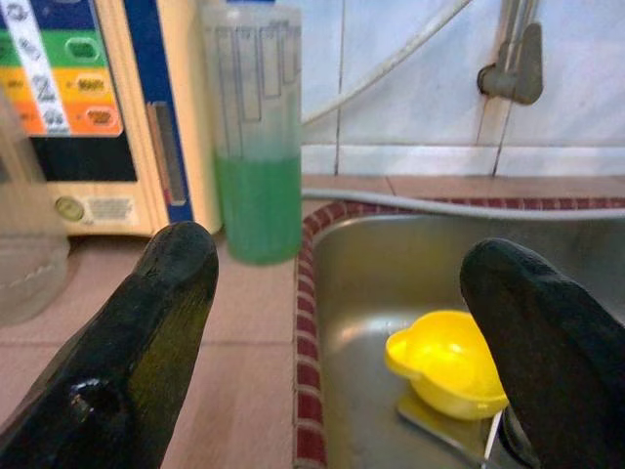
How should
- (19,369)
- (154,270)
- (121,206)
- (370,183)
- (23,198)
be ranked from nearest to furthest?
(154,270)
(19,369)
(23,198)
(121,206)
(370,183)

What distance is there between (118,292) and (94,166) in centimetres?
22.9

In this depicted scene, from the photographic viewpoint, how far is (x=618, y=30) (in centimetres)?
40.8

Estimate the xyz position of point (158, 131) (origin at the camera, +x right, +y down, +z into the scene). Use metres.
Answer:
(-0.101, -0.068, 0.252)

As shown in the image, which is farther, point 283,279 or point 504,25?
point 504,25

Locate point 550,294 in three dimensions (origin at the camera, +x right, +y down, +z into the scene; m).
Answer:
(0.044, 0.011, 0.073)

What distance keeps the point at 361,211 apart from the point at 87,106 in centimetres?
24.8

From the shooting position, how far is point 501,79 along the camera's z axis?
385 millimetres

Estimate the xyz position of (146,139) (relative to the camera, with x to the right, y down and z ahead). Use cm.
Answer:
(-11.0, -6.3, 25.3)

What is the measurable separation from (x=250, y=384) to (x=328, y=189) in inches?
10.51

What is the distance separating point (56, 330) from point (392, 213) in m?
0.297

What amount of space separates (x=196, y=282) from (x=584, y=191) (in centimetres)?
49.0

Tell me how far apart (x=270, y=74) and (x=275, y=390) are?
0.181 meters

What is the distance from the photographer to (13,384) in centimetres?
20.1

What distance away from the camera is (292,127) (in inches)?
10.27

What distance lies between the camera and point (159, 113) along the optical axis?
9.69 inches

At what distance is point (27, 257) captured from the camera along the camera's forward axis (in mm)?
244

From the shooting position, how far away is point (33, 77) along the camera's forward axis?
23.1cm

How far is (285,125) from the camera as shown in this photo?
0.255 metres

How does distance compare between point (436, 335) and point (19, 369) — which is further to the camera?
point (436, 335)

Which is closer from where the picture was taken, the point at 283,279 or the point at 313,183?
the point at 283,279

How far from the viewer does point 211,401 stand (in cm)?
19.6

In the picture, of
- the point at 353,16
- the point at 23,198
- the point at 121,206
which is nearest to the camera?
the point at 23,198
